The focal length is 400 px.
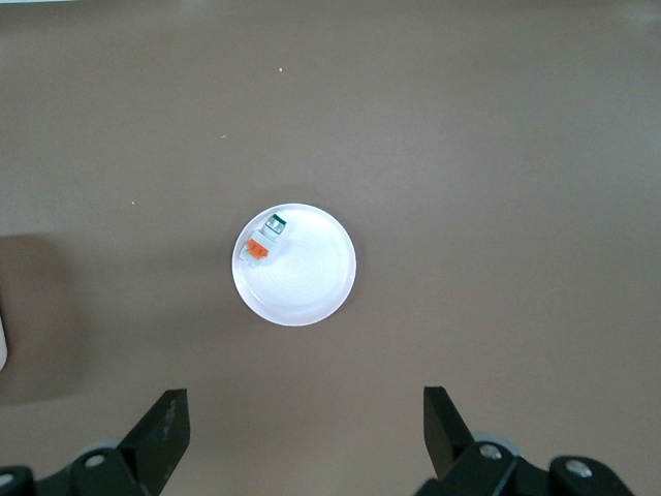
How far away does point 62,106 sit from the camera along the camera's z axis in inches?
22.58

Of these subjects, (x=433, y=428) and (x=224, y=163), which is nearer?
(x=433, y=428)

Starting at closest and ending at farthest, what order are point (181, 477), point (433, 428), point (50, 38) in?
point (433, 428) → point (50, 38) → point (181, 477)

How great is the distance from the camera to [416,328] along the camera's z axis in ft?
2.08

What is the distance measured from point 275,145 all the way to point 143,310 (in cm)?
32.4

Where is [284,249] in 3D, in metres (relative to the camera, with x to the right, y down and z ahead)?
(-0.073, 0.000, 0.610)

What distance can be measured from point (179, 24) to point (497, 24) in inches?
18.37

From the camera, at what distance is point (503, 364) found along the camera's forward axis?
64.8 centimetres

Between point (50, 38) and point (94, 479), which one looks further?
point (50, 38)

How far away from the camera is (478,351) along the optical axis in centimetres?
64.4

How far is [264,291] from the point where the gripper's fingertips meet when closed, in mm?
459

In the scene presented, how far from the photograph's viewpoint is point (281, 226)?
587mm

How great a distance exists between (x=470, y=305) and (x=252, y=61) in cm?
49.8

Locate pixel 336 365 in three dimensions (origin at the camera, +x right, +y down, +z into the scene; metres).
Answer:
(0.005, 0.184, 0.635)

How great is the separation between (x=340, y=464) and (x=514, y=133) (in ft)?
1.96

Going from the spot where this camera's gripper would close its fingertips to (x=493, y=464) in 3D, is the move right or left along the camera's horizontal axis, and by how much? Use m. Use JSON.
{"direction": "right", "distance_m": 0.051}

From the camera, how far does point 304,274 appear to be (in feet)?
2.02

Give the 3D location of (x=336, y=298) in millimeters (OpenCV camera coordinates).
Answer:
(5, 74, 614)

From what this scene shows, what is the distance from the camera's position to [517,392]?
65.5cm

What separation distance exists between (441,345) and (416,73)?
42.1cm

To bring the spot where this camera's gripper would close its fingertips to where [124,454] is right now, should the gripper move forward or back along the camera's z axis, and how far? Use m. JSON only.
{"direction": "back", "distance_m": 0.052}

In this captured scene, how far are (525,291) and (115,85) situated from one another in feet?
2.29

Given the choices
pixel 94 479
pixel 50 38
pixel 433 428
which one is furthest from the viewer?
pixel 50 38

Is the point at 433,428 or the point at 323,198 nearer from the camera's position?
the point at 433,428

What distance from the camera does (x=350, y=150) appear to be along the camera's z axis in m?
0.60

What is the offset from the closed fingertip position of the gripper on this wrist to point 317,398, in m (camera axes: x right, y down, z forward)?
(-0.014, 0.179, 0.476)

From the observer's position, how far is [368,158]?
60.3cm
